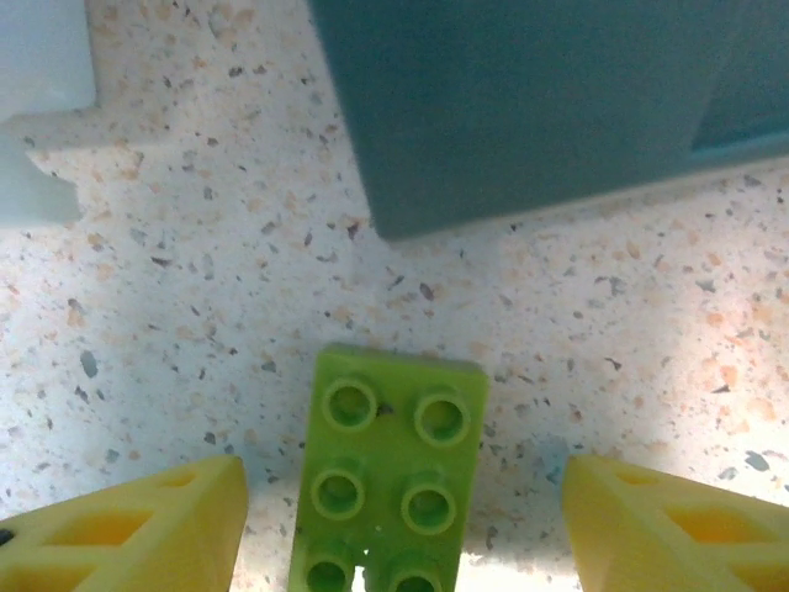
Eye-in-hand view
Would the white bin at 37,74 sit on the right once the photo is rotated through 180 degrees?
[1] no
[2] yes
[2]
Scanning sideways across the image, starting from which edge, right or left, would the grey bin at 554,100 turn up later?
[1] left
[2] right
[1]
